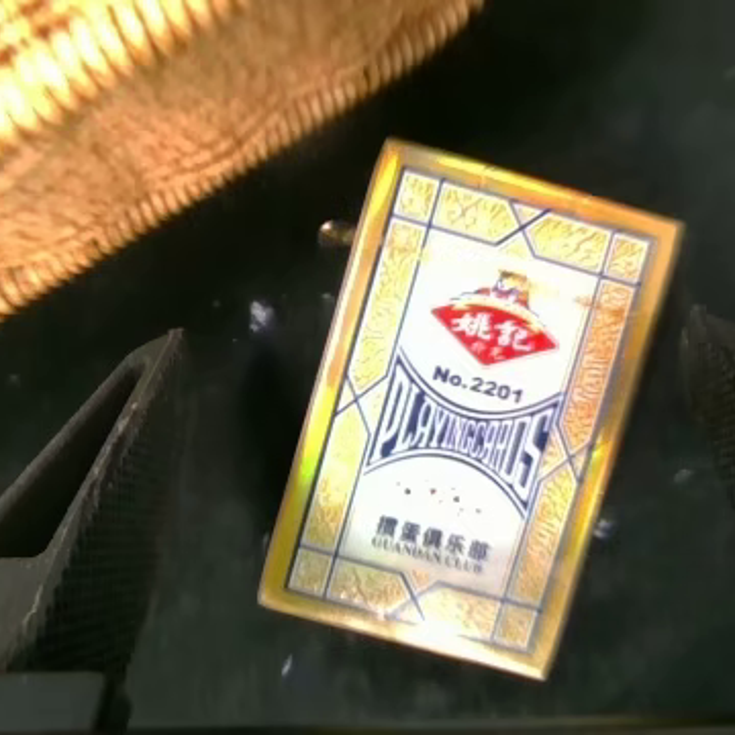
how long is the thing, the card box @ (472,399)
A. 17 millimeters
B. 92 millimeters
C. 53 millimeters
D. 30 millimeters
B.
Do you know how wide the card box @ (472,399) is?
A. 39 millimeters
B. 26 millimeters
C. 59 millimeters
C.
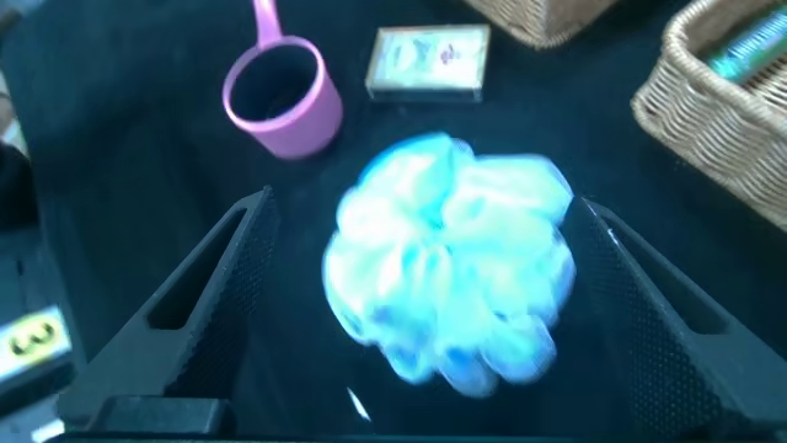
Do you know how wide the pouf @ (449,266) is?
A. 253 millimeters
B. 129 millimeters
B.
